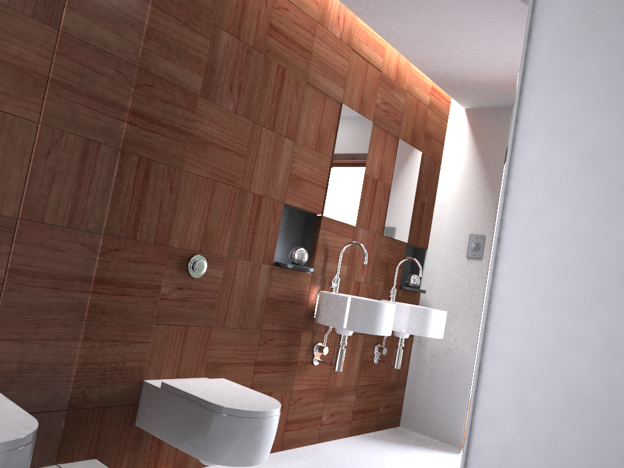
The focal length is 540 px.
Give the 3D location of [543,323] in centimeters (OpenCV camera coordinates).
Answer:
(43, 17, 100)

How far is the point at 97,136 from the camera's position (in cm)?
192

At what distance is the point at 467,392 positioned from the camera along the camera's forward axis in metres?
1.04

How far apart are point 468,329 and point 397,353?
167mm

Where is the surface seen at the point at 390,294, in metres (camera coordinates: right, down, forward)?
(0.17, 0.13, 1.18)

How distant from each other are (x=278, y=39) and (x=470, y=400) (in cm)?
109

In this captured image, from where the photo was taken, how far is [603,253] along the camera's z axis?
3.13ft

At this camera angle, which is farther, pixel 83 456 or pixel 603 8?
pixel 83 456

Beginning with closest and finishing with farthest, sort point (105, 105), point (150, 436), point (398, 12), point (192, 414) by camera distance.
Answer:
point (398, 12), point (192, 414), point (150, 436), point (105, 105)

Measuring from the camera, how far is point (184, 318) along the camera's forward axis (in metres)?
1.60

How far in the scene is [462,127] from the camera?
114 centimetres

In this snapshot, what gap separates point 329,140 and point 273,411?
2.26ft

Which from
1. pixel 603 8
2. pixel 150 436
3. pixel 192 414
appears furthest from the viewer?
pixel 150 436

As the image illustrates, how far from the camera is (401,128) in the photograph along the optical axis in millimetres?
1238

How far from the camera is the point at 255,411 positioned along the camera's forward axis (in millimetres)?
1366

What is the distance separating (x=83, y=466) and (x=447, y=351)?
4.48 ft

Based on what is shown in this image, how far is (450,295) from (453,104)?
1.35 ft

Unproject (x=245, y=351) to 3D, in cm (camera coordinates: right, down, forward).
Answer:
(-18, 31, 142)

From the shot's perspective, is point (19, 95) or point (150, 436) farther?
point (19, 95)

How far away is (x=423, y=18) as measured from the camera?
49.4 inches

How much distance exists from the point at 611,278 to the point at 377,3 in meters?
0.85

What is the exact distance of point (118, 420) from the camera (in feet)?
5.63

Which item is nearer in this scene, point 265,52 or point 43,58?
point 265,52
